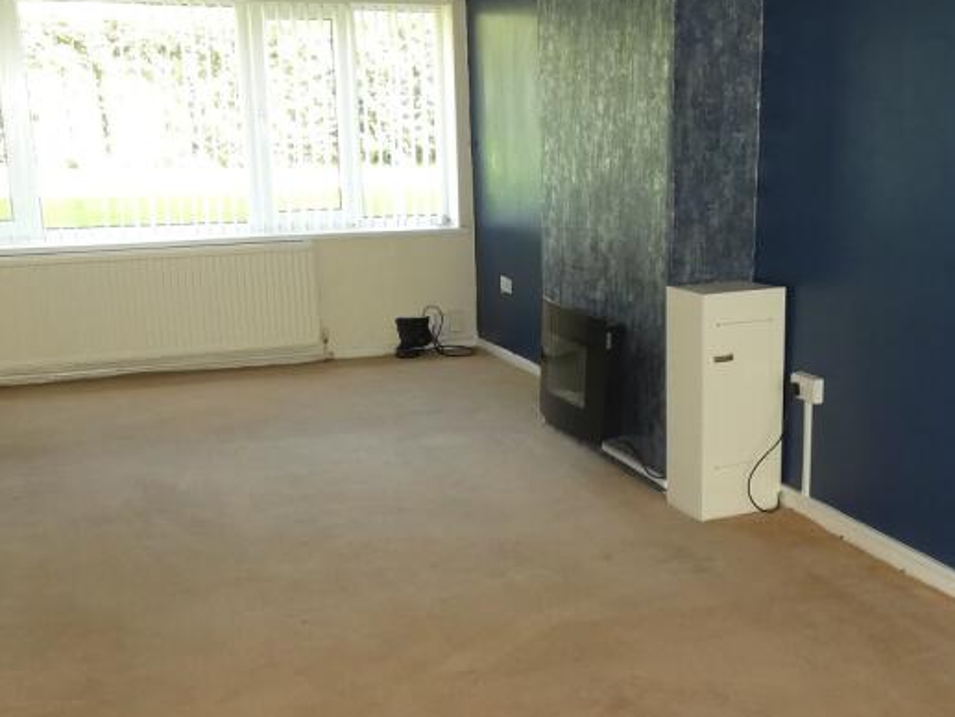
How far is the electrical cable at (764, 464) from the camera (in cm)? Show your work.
Edges: (775, 437), (771, 513)
True size ≈ 28.9 cm
Size in pixels = √((775 - 771)² + (513 - 437)²) = 76 px
Focal length ≈ 1200 px
Distance = focal length × true size / size in pixels = 1200 × 28.9 / 76 = 456.3 cm
